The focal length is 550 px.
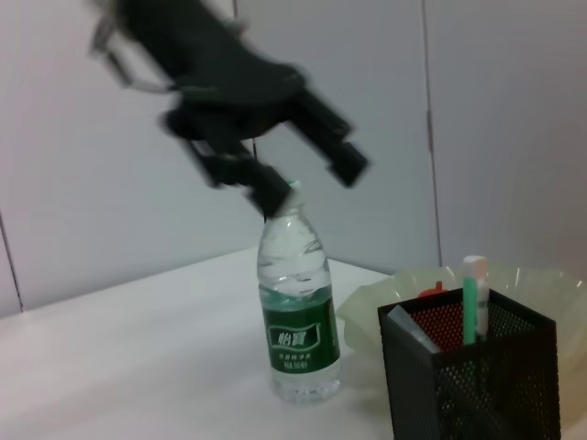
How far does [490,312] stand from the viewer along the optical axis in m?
0.347

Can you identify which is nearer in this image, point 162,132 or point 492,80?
point 492,80

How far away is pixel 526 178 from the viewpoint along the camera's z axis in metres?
0.543

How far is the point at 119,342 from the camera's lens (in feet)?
2.125

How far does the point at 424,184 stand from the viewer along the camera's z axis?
0.659 meters

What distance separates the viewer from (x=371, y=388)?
47.1cm

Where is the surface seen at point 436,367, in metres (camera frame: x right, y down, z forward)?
(0.069, 0.074, 0.283)

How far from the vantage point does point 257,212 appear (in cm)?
99.2

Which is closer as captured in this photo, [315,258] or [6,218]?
[315,258]

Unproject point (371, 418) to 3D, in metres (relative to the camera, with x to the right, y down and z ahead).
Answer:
(0.055, 0.152, 0.429)

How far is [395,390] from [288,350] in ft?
0.414

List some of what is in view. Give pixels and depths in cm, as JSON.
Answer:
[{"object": "green-and-white stick", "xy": [472, 298], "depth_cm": 34.0}]

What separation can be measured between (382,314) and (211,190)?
646 mm

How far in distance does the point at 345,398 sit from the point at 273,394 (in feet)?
0.211

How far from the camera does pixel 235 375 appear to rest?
528 mm

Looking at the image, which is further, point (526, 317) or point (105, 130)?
point (105, 130)

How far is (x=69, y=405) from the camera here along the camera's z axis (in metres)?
0.516

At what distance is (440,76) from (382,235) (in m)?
0.229
